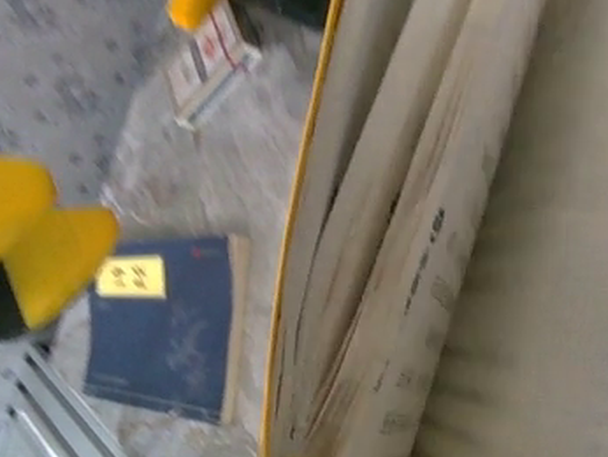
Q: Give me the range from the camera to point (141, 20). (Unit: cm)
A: Approximately 66 centimeters.
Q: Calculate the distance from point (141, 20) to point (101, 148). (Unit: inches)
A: Approximately 5 inches.
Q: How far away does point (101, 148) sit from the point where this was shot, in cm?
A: Approximately 67 centimeters.
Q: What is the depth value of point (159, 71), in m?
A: Approximately 0.61 meters.
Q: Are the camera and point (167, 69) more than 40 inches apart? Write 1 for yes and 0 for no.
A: 0
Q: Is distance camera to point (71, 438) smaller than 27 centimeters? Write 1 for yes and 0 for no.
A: 0
